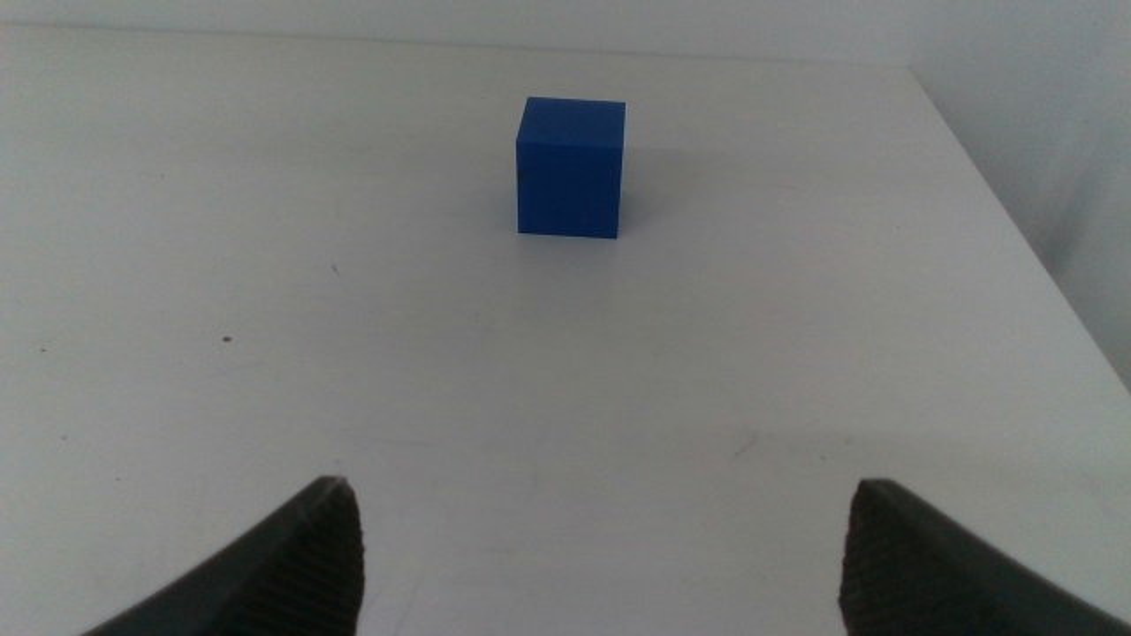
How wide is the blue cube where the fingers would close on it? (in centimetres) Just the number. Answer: 5.1
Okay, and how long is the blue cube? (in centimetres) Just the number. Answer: 7.2
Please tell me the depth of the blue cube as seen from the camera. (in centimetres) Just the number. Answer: 38.5
